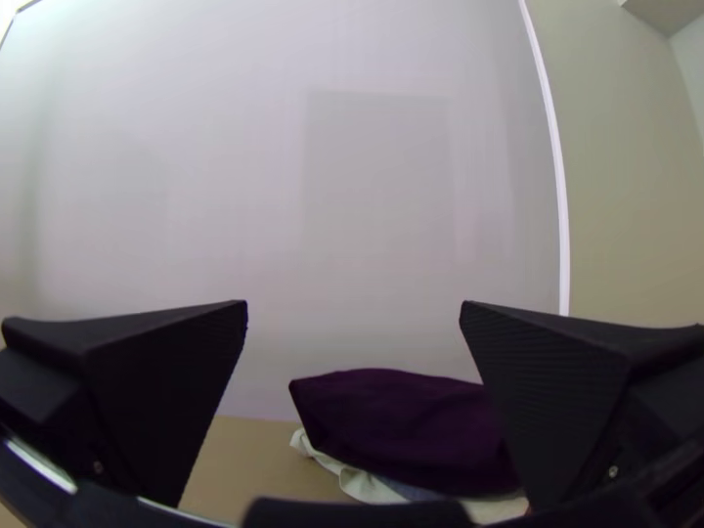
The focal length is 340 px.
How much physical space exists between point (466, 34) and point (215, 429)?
3.307 ft

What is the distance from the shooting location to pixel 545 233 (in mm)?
675

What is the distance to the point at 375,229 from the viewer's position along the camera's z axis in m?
0.65

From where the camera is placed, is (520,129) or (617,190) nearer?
(617,190)

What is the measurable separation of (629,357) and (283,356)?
2.130 ft

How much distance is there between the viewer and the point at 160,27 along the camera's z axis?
59.9cm

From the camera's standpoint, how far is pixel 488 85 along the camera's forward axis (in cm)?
65.7

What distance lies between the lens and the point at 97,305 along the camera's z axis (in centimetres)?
61.9

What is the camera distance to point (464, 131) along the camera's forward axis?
0.66 m

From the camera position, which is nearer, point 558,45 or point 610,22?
point 610,22

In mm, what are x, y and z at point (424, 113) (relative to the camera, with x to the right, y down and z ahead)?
(155, -315, 648)

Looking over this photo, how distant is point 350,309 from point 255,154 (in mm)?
360

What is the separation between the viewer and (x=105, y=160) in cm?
60.8

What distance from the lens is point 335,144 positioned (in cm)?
64.0

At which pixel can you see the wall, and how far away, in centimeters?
(360, 195), 64.5 centimeters

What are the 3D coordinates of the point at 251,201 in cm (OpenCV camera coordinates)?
(-19.8, -11.9, 63.4)

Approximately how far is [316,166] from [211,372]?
600mm
